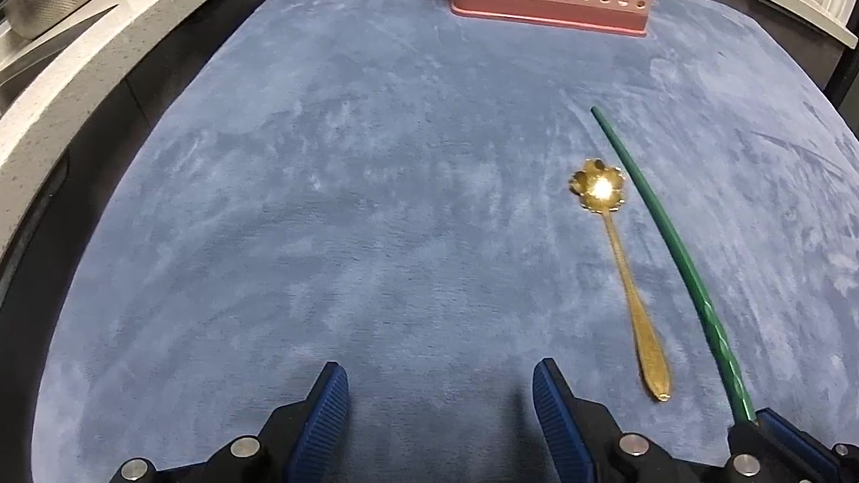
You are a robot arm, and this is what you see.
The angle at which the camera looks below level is 56 deg.
